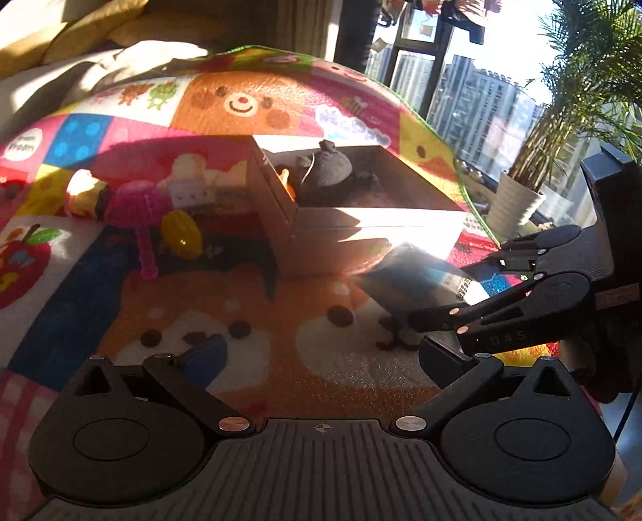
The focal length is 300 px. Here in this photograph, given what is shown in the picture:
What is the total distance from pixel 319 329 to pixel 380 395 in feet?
0.22

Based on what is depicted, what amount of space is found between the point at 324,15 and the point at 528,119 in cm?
203.4

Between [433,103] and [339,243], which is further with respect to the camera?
[433,103]

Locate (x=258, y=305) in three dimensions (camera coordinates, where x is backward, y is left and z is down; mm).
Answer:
(-227, 49, 32)

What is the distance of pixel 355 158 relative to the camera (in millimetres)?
415

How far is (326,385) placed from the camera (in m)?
0.18

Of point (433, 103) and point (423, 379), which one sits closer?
point (423, 379)

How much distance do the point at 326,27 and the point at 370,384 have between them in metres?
0.88

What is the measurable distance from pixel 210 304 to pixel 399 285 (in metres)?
0.14

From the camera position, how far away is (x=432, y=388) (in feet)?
0.64

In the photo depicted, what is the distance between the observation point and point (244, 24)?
2.559 ft

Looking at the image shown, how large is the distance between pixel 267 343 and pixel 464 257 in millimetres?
275

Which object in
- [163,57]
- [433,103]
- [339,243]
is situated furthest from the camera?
[433,103]

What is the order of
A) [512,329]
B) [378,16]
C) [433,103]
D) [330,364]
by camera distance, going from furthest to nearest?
[433,103] → [378,16] → [330,364] → [512,329]

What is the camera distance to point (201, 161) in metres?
0.38

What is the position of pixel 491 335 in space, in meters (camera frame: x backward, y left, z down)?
(-0.143, -0.093, 0.039)

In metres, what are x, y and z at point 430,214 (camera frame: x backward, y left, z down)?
(-0.275, -0.105, -0.049)

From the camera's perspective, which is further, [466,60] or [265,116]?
[466,60]

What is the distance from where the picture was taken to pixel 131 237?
0.25 meters

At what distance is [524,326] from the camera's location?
129mm

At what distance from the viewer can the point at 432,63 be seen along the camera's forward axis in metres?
2.26

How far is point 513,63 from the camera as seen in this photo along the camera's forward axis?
4.904 feet

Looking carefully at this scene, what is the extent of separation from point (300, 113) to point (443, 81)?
265.1 cm
